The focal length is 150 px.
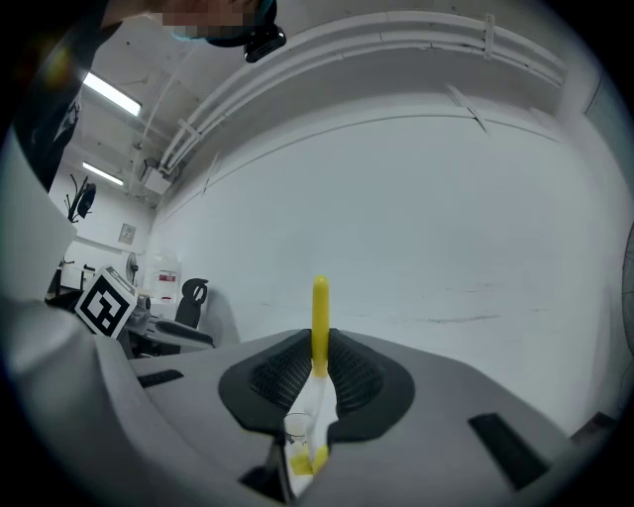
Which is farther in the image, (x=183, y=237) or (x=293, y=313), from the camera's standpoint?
(x=183, y=237)

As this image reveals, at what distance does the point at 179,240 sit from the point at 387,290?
2.22 m

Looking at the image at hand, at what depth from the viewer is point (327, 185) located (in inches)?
29.38

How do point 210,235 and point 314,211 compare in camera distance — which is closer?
point 314,211

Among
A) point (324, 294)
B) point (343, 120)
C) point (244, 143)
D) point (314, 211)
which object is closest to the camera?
point (324, 294)

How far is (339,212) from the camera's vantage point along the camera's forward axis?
2.228ft

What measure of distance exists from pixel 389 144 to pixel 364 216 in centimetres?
47.7

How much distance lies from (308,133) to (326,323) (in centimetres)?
128.4

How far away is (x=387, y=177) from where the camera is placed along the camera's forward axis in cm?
62.7

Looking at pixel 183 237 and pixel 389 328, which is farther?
pixel 183 237

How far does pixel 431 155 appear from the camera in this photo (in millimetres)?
562

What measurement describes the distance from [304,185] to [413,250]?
0.65 meters

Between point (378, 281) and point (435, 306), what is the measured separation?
227 millimetres

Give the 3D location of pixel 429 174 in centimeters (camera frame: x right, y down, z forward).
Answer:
(50.4, -36.3, 55.0)

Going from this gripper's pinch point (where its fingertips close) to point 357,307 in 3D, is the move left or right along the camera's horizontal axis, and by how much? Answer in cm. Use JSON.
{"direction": "right", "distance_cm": 15.2}

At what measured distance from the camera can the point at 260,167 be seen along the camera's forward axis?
1.06 m

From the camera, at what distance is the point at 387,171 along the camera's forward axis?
63.3cm

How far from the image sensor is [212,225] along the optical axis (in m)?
1.14

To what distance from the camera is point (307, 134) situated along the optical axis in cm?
94.9

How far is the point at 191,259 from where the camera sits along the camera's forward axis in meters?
1.18

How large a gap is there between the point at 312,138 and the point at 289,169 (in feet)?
1.01

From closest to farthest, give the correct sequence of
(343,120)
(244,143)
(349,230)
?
1. (349,230)
2. (343,120)
3. (244,143)

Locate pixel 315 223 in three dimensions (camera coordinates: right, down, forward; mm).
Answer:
(-18, -148, 716)

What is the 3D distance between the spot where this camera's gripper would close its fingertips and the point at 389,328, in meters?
0.51

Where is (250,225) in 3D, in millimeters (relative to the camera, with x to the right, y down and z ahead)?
(-447, -184, 911)

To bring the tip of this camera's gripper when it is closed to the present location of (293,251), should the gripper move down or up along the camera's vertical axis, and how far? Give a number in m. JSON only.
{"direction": "up", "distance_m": 0.066}

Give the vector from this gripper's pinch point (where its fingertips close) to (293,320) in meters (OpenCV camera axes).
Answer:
(-0.108, 0.247, 0.531)
